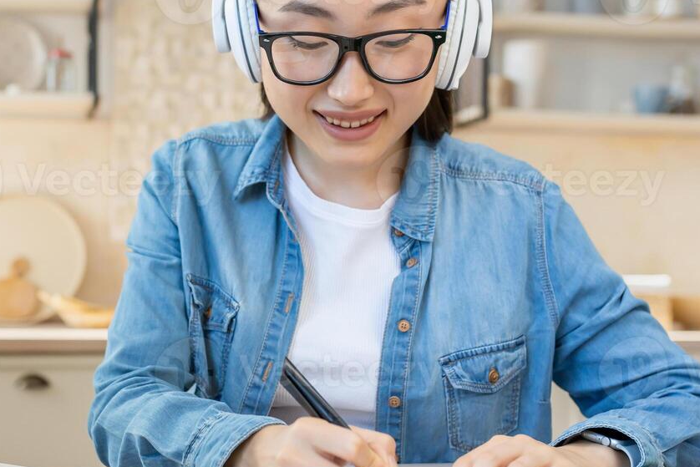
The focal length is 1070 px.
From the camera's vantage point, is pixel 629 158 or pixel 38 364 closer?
pixel 38 364

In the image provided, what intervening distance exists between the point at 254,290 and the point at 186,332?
98 mm

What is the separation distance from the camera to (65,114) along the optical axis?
3226 millimetres

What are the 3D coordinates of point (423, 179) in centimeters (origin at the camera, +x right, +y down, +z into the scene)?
(10, -7, 142)

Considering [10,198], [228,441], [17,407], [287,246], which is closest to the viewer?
[228,441]

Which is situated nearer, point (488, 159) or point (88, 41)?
point (488, 159)

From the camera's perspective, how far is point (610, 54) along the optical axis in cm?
367

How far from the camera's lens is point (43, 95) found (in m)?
3.01

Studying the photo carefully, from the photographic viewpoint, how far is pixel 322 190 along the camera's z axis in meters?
1.43

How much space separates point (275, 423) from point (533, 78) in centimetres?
253

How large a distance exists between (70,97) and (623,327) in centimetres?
208

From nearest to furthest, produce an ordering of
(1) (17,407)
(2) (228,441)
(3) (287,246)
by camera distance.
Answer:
1. (2) (228,441)
2. (3) (287,246)
3. (1) (17,407)

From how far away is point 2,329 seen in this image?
290 centimetres

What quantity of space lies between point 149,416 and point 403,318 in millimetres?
374

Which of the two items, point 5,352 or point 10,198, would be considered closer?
point 5,352

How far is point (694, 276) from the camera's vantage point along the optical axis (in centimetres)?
370

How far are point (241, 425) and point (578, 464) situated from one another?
0.32 meters

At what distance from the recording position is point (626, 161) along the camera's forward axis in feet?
12.0

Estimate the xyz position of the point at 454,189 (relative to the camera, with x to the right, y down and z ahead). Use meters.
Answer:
(0.14, -0.06, 1.44)

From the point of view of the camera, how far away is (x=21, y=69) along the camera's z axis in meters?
3.20

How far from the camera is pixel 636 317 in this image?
4.44 feet

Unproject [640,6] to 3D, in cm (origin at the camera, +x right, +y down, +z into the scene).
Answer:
(92, -73, 351)

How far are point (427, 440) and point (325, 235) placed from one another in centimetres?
29
